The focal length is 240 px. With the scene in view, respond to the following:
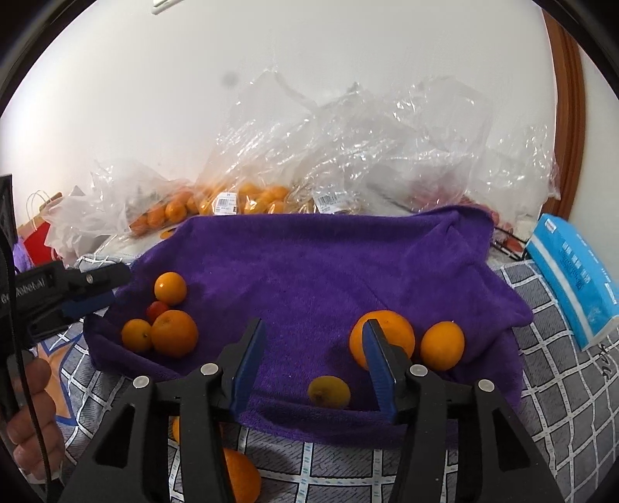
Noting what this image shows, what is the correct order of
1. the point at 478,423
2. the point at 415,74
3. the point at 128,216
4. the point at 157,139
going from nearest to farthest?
the point at 478,423
the point at 415,74
the point at 128,216
the point at 157,139

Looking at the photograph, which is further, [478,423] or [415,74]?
[415,74]

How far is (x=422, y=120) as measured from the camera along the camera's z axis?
6.26 inches

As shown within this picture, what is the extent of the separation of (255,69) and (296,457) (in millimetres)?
481

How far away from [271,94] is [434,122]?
0.209 m

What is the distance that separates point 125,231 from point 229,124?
0.845ft

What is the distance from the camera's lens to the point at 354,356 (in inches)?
5.79

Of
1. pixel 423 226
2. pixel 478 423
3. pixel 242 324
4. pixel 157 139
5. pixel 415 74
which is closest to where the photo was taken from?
pixel 478 423

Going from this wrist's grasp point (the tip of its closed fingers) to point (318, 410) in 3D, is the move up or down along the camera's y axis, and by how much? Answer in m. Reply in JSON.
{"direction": "down", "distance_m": 0.037}

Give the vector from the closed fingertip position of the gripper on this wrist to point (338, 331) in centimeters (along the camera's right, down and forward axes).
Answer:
(1.8, 1.6, 4.9)

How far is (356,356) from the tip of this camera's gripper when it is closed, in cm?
3.8

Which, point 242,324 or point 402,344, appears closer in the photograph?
point 402,344

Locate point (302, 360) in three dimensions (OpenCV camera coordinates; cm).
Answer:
(-0.8, 6.9, 16.0)

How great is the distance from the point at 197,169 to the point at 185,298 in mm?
309

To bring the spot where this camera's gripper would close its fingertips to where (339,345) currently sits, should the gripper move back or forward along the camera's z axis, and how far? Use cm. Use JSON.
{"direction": "forward", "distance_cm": 3.9}

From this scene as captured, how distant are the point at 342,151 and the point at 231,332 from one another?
24.2cm

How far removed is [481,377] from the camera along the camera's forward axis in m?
0.115

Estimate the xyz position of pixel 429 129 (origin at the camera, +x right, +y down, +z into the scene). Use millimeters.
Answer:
(103, -121, 171)

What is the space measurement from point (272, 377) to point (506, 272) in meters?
0.257

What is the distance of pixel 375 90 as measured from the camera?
0.294 metres

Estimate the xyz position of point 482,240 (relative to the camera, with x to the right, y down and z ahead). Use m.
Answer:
(0.197, -0.028, 0.228)

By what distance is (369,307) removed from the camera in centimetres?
19.2

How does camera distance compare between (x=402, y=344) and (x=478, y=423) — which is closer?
(x=478, y=423)

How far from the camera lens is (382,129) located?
235mm

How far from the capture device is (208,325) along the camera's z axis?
0.618 feet

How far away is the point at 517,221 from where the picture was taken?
270 millimetres

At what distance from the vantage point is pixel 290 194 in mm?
316
